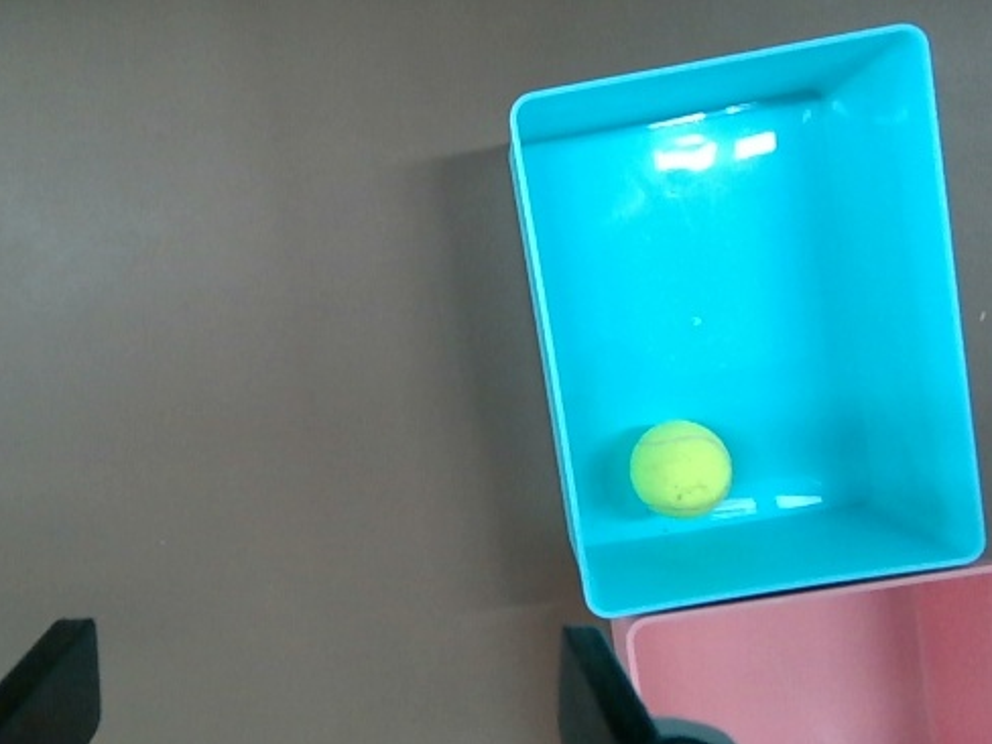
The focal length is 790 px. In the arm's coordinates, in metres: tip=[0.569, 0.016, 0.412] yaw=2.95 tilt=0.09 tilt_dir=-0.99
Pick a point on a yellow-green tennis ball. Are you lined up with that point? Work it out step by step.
Yellow-green tennis ball: pixel (677, 460)
Going straight down, the gripper lands at: (401, 407)
Offset right in the picture: about 0.182 m
Offset up in the picture: about -0.028 m
Picture right, in the arm's axes = (cos(yaw), sin(yaw)) = (cos(2.95), sin(2.95)) = (-0.982, 0.190)
Picture up, in the arm's axes = (-sin(yaw), cos(yaw)) = (-0.190, -0.982)
Move = offset right * picture right + offset up * picture up = 0.182 * (-0.982, 0.190) + (-0.028) * (-0.190, -0.982) = (-0.173, 0.062) m
Goal = tip + move = (0.569, 0.016) + (-0.173, 0.062) = (0.396, 0.078) m
Length of the move = sqrt((-0.173)^2 + 0.062^2) = 0.184 m
Lined up (within 0.02 m)? 0.184 >= 0.02, so no
